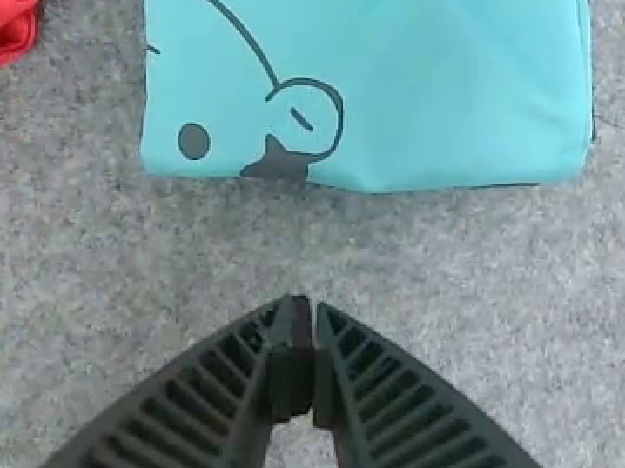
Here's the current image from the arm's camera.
How far apart are the spot at x=14, y=103 and the spot at x=571, y=192 in real space, point to point in cm? No need to be exact. Just the number.

21

How far apart are the spot at x=282, y=206 and the spot at x=127, y=465 in real space, point to point in cm? No need to be exact. Just the number.

19

How far apart are the spot at x=293, y=251 and the spot at x=404, y=37 in real space, point to point in cm? No need to be exact. Just the number.

9

Would you say the spot at x=127, y=465 or the spot at x=14, y=103 is farther from the camera?

spot at x=14, y=103

Estimate the distance between the camera and the spot at x=571, y=192. Measure in cm. No need to be exact. Just the number.

31

